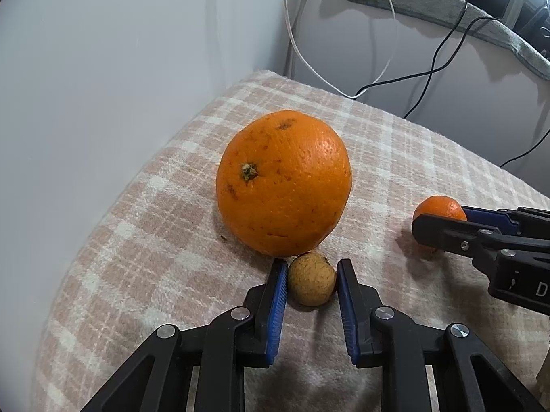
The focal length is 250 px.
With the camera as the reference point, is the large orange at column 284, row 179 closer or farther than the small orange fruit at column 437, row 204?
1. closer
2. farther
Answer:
1
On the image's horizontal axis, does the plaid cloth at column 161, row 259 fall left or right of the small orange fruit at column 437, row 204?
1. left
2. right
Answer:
1
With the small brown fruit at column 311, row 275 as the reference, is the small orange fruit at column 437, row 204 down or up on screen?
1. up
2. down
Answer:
1
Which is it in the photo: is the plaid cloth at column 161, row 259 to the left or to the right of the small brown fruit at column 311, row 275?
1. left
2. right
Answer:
1
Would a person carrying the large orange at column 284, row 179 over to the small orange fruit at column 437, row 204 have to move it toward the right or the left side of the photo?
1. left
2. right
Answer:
2
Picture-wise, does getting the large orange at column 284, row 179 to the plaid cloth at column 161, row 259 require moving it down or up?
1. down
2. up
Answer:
1
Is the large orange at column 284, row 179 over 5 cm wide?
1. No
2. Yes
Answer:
2
